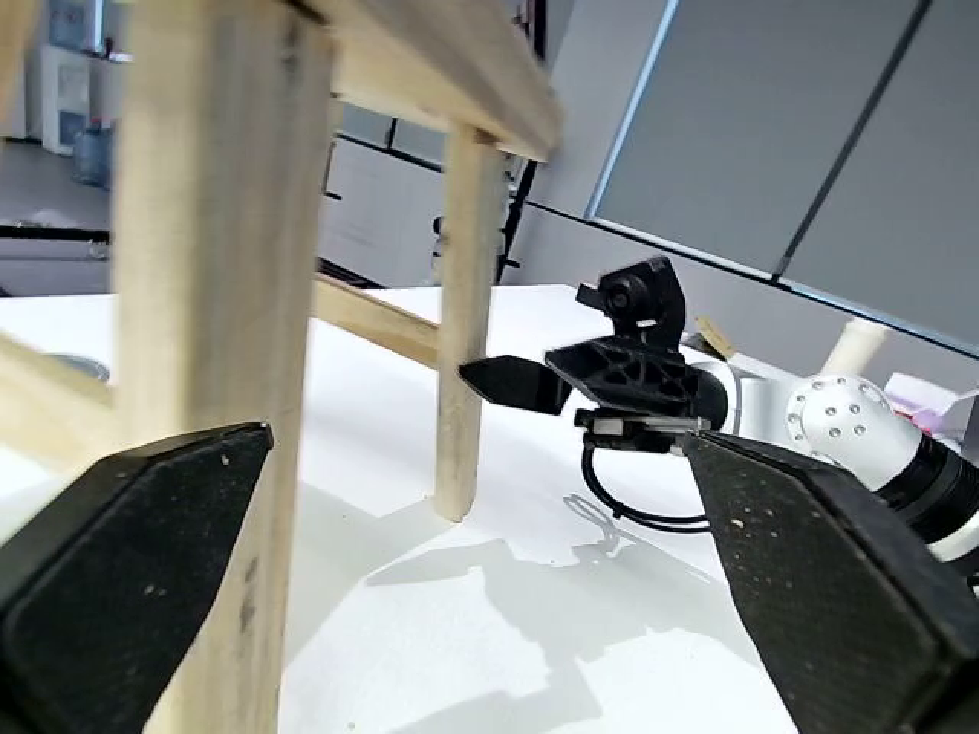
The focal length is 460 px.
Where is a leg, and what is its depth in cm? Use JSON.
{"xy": [474, 164], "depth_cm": 22.5}
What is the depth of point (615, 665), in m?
0.247
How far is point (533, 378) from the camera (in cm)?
27.9
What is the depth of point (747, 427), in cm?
28.0
